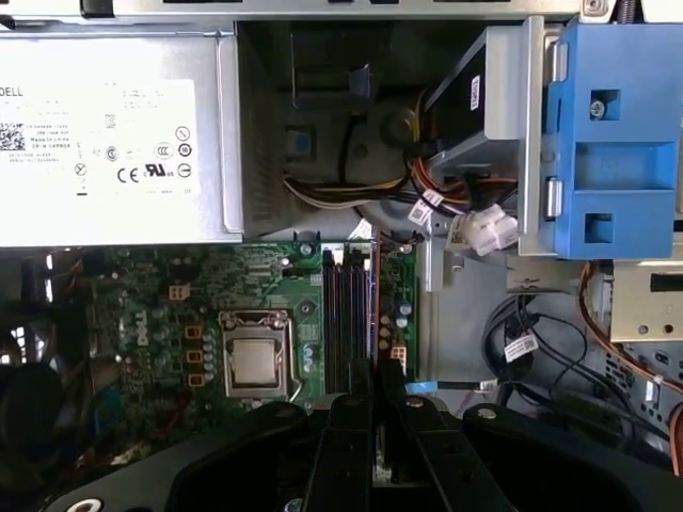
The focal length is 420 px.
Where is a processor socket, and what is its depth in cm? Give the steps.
Location: (259, 360)
Endpoints: (256, 309), (264, 397)
Size in the image = √((264 - 256)² + (397 - 309)²) = 88 px
True size ≈ 6.7 cm
Depth = focal length × true size / size in the image = 420 × 6.7 / 88 = 32.0 cm
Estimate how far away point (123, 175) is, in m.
0.159
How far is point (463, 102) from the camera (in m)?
0.183
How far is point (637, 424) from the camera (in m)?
0.267
